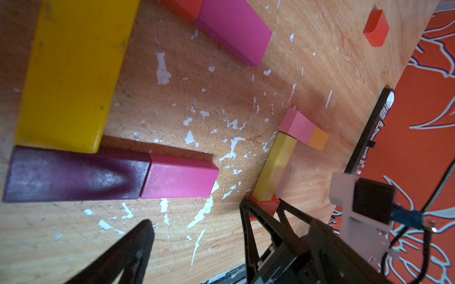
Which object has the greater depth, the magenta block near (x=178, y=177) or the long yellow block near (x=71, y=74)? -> the magenta block
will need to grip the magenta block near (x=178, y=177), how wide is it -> 3.0 cm
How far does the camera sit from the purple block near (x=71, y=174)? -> 8.5 cm
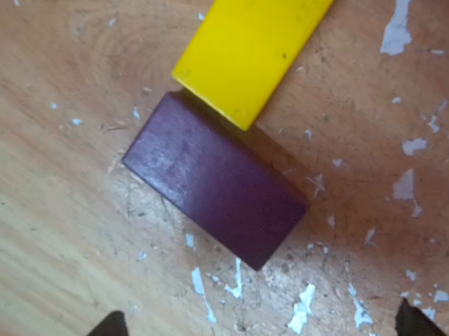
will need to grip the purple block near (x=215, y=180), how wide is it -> 3.1 cm
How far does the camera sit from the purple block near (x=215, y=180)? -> 11.0 cm
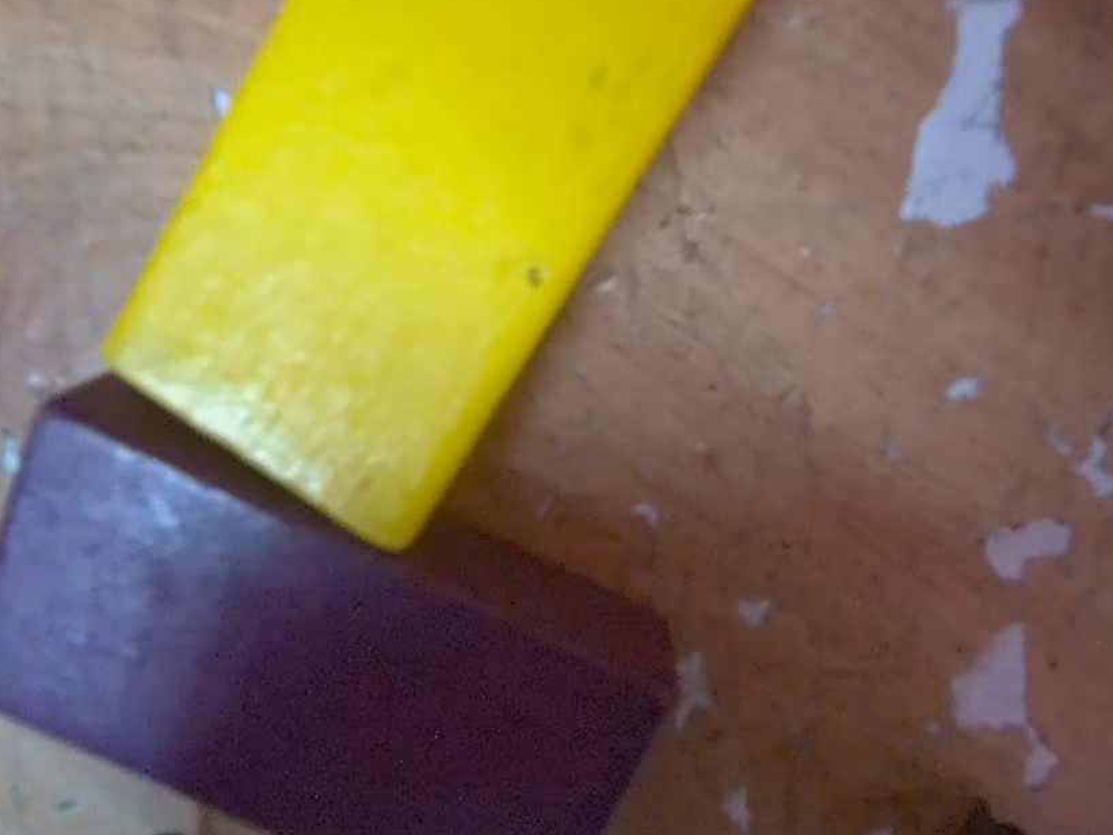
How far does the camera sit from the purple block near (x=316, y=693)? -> 8.2 cm
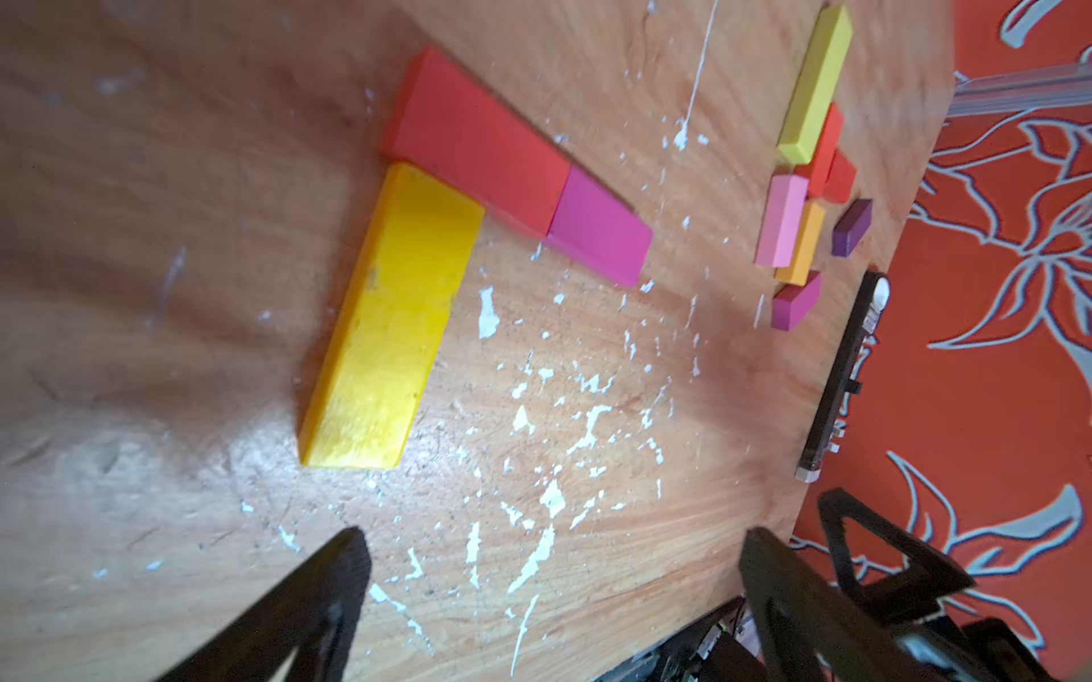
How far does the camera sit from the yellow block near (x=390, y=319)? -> 11.9 cm
